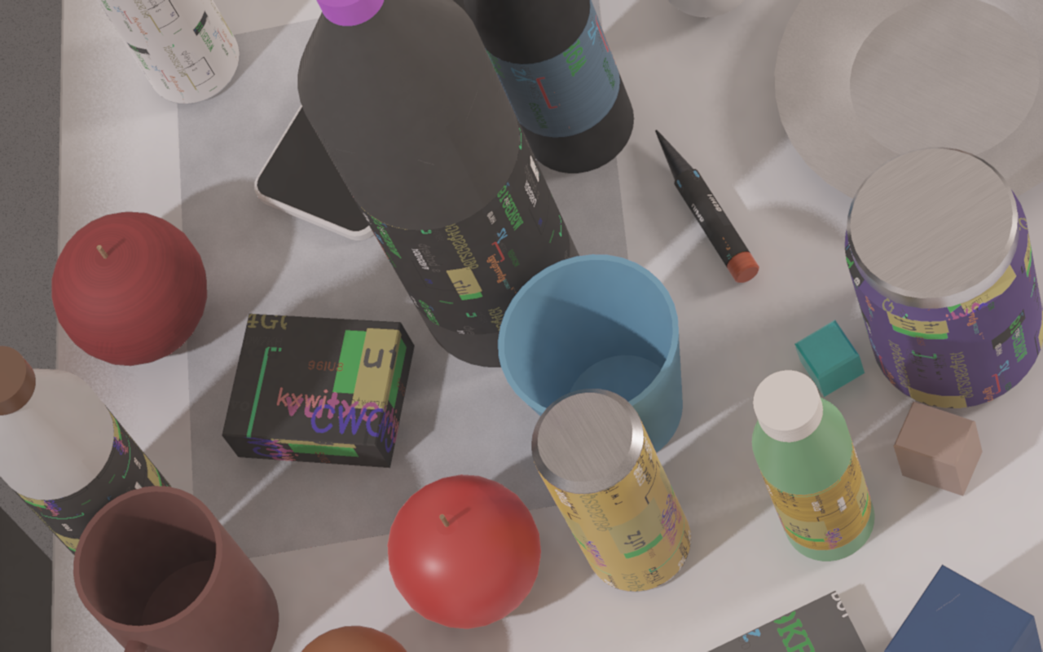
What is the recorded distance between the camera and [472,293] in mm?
1574

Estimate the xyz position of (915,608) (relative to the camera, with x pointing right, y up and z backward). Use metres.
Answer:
(0.184, -0.132, -1.487)

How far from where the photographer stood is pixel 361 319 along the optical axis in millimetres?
1646

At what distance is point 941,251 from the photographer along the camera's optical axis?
4.863 ft

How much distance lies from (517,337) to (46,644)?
3.461ft

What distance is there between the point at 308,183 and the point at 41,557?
91.2 cm

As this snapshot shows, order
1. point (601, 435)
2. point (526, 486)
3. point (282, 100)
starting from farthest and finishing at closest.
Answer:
point (282, 100)
point (526, 486)
point (601, 435)

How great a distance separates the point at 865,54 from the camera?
1.677 metres

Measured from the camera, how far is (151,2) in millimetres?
1670

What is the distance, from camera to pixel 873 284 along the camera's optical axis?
4.891 feet

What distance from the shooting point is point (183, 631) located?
1.532m

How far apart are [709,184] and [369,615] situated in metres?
0.288

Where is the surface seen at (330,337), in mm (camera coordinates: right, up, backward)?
(-99, -6, -1645)

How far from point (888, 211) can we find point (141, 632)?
1.338 feet

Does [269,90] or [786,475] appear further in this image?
[269,90]

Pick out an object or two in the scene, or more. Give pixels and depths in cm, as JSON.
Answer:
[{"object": "marker", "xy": [710, 215], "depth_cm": 164.4}, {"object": "jar", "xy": [944, 277], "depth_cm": 147.6}]

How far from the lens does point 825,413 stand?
1465 mm

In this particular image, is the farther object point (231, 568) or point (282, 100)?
point (282, 100)
